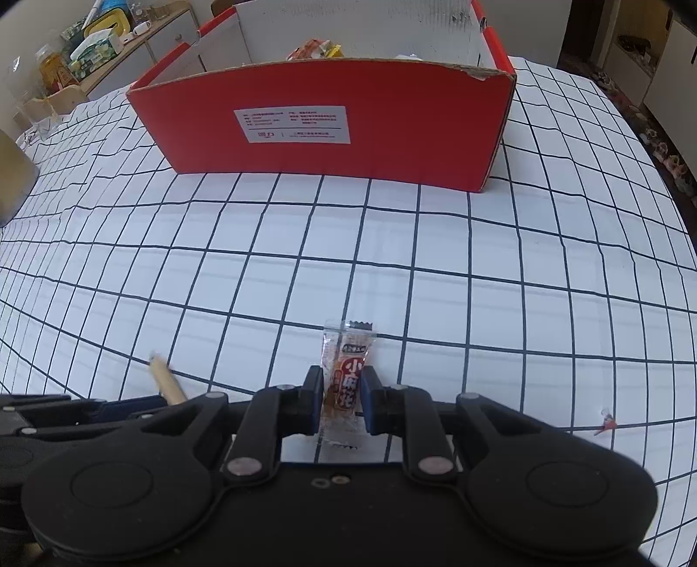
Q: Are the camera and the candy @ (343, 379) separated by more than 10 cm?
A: Yes.
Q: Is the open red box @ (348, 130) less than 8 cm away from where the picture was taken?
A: No.
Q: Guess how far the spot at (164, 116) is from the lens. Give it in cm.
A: 19.6 cm.
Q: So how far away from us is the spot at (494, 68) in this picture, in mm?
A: 146 mm.
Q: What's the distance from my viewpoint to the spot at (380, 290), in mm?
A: 199 mm.
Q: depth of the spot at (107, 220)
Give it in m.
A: 0.264 m.
